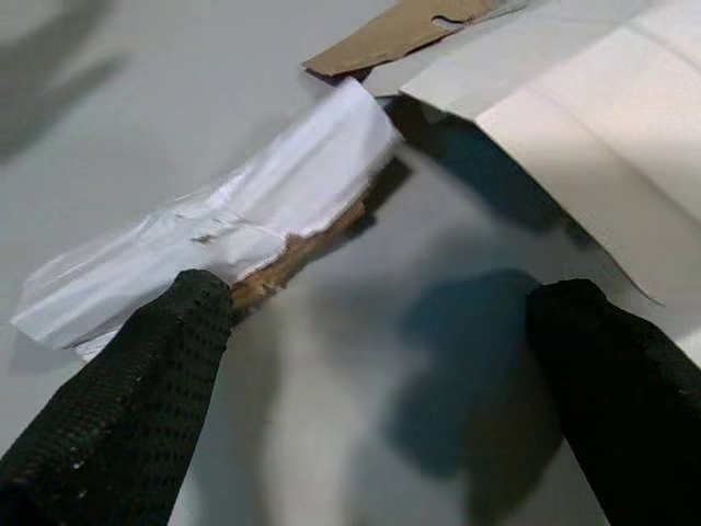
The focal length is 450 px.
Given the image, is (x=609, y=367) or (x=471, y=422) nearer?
(x=609, y=367)

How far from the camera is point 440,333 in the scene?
0.10m

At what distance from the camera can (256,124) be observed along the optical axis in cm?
13.7

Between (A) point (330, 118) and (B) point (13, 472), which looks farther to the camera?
(A) point (330, 118)

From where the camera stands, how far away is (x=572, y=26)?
90 millimetres

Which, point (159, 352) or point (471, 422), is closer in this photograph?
point (159, 352)

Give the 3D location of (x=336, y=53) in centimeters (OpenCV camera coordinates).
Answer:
(-0.5, -6.8, 14.7)

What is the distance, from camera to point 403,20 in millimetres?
151

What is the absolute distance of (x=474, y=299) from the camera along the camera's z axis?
0.10m

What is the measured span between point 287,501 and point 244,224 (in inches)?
2.24

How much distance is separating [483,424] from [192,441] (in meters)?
0.06

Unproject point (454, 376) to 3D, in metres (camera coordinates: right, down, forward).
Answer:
(0.021, 0.025, 0.094)

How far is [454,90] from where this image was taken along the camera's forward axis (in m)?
0.09

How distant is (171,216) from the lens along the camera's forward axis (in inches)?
3.90

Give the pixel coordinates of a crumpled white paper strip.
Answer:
(219,241)

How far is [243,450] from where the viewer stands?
9.1 centimetres

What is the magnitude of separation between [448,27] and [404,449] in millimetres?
126

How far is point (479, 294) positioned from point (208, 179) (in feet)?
0.27
